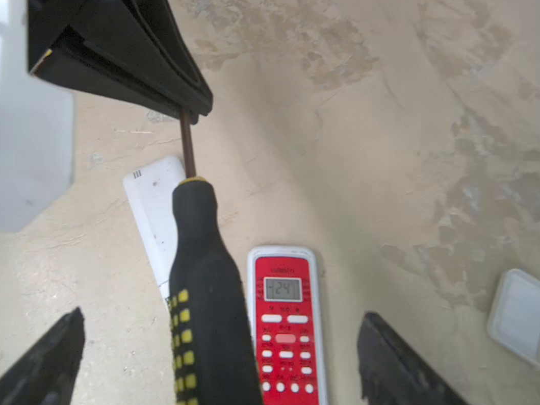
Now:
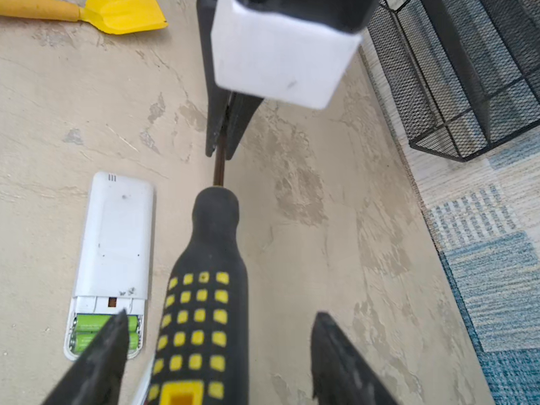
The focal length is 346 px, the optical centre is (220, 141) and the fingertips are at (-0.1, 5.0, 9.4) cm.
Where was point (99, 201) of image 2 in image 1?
[137, 200]
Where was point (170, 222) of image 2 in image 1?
[211, 171]
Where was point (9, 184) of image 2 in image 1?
[69, 231]
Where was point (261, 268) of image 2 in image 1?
[322, 158]
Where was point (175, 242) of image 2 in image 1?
[227, 189]
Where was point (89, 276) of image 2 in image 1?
[161, 264]
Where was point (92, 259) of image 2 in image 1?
[155, 250]
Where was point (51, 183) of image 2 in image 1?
[99, 208]
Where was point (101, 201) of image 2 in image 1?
[139, 199]
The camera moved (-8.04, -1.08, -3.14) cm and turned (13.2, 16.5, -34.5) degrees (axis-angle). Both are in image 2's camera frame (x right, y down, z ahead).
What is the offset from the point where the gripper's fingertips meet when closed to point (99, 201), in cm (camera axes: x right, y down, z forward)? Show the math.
In image 1: (137, 200)
Lens distortion: small
With the camera's turn undone = (137, 200) rotated by (-13.2, -16.5, 34.5) degrees = (-32, 193)
Parallax in x = -32 − 99 = -131 px
Pixels from centre = -32 − 220 = -252 px
Depth = (focal length × move right − pixels from centre × move ahead) ÷ parallax = (346 × (-8.04) − (-252) × (-3.14)) ÷ (-131) = (-2781.84 − 791.28) ÷ (-131) = -3573.12 ÷ (-131) = 27.3 cm
Right of the camera ≈ -9.6 cm
Down from the camera ≈ 4.4 cm
Offset = (right, down, depth) − fingertips = (-9.6, 4.4, 27.3) − (-0.1, 5.0, 9.4) = (-9.5, -0.6, 17.9) cm
Between the fingers? no
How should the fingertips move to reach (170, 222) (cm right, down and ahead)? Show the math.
In image 1: (211, 171)
Lens distortion: small
With the camera's turn undone = (211, 171) rotated by (-13.2, -16.5, 34.5) degrees = (68, 211)
Parallax in x = 68 − 170 = -102 px
Pixels from centre = 68 − 220 = -152 px
Depth = (focal length × move right − pixels from centre × move ahead) ÷ parallax = (346 × (-8.04) − (-152) × (-3.14)) ÷ (-102) = (-2781.84 − 477.28) ÷ (-102) = -3259.12 ÷ (-102) = 32.0 cm
Right of the camera ≈ -4.6 cm
Down from the camera ≈ 7.0 cm
Offset = (right, down, depth) − fingertips = (-4.6, 7.0, 32.0) − (-0.1, 5.0, 9.4) = (-4.5, 2.0, 22.6) cm
Between the fingers? no
